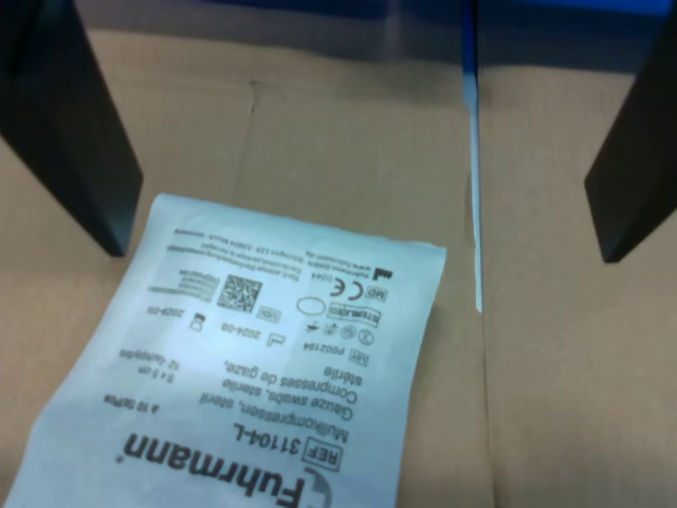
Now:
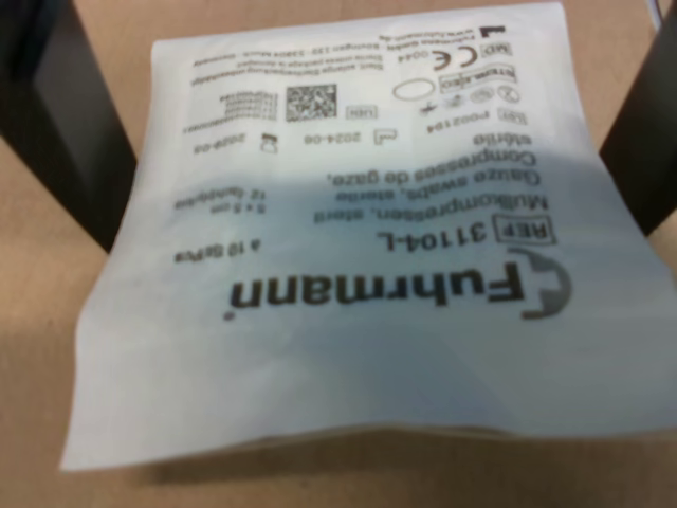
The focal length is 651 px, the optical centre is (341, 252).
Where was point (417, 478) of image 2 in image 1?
out of view
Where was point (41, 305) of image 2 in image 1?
[13, 394]
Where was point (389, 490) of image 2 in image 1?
out of view
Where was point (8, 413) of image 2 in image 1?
out of view
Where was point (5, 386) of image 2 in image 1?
out of view
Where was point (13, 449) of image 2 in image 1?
out of view
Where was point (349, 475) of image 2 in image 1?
out of view
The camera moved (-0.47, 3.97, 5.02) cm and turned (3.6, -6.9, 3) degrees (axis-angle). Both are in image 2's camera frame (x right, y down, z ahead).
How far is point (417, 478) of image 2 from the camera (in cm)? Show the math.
In image 1: out of view, so can't triangulate
Depth by eye ~ 9.6 cm
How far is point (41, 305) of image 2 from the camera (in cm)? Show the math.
In image 1: (13, 394)
Lens distortion: small
With the camera's turn undone = (13, 394) rotated by (-3.6, 6.9, -3) degrees = (110, 444)
Parallax in y = 444 - 305 = 139 px
Pixels from centre = 444 - 252 = 192 px
Depth = (focal length * move down - pixels from centre * move ahead) / parallax = (651 * 3.97 - 192 * 5.02) / 139 = (2584.47 - 963.84) / 139 = 1620.63 / 139 = 11.7 cm
